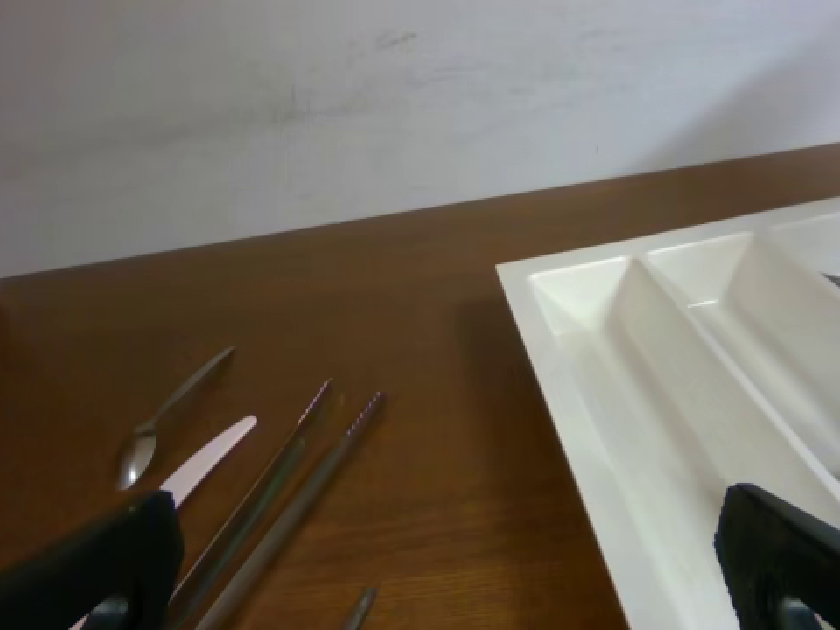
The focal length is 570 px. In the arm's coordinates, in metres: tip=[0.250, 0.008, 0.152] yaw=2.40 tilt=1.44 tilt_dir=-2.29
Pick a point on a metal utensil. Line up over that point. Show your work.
Metal utensil: pixel (139, 452)
Going straight down, the gripper lands: below the image
Error right in the image ≈ -0.225 m
Error up in the image ≈ 0.190 m
Image right, in the arm's axes = (cos(yaw), sin(yaw)) = (cos(2.40), sin(2.40)) = (-0.737, 0.675)
Image up, in the arm's axes = (-sin(yaw), cos(yaw)) = (-0.675, -0.737)
Move = error right × image right + error up × image up = -0.225 × (-0.737, 0.675) + 0.190 × (-0.675, -0.737) = (0.038, -0.292) m
New position = tip + move = (0.250, 0.008) + (0.038, -0.292) = (0.288, -0.284) m
Distance to move = √(0.038² + (-0.292)²) = 0.294 m
Already lined up (within 0.02 m)? 0.294 ≥ 0.02, so no
